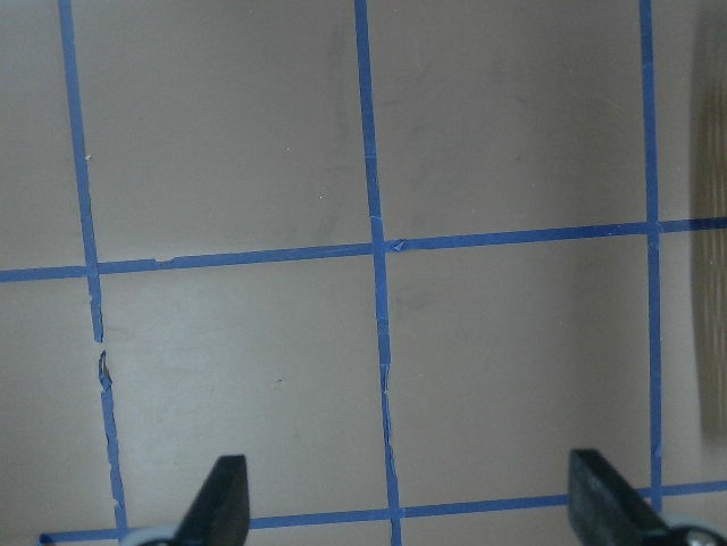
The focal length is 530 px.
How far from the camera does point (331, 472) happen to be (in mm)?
467

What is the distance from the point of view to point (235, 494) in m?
0.131

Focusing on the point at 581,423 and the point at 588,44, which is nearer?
the point at 588,44

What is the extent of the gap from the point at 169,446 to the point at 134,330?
107 mm

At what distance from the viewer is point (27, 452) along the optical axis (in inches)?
18.08

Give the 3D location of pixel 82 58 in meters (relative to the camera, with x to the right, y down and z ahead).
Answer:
(-0.236, -0.172, 0.428)

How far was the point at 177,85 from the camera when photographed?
432 mm

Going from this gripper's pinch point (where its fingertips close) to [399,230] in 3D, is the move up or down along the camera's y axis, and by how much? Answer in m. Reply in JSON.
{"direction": "up", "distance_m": 0.093}

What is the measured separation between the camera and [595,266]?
0.454 m

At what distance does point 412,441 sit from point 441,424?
2.9 cm

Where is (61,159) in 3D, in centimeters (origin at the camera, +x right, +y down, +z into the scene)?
(-25.7, -9.1, 43.5)

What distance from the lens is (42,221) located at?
44.0cm

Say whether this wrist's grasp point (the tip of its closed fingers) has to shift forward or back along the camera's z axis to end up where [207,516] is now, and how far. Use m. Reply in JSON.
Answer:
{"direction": "back", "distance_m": 0.047}

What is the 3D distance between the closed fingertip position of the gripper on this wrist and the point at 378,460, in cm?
32.6

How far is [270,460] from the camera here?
1.525ft

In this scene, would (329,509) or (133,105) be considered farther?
(329,509)

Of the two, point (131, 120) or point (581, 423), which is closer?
point (131, 120)

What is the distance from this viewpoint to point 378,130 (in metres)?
0.439

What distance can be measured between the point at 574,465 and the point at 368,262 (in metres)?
0.318

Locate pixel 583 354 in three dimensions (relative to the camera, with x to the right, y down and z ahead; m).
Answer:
(0.187, 0.074, 0.461)

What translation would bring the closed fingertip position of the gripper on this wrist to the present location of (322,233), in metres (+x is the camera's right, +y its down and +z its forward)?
(-0.052, -0.090, 0.287)

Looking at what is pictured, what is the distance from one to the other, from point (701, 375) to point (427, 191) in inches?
11.58

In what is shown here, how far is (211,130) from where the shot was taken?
43.6 cm

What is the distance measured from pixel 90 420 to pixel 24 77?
0.961ft

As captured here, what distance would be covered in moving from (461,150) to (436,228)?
0.068 meters
